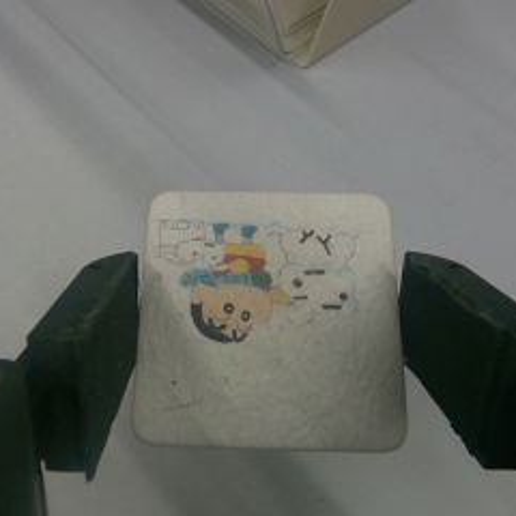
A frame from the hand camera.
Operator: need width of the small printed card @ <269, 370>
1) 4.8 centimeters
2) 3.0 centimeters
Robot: 1) 4.8 centimeters
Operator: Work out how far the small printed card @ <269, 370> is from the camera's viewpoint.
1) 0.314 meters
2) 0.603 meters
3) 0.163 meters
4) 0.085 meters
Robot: 4) 0.085 meters
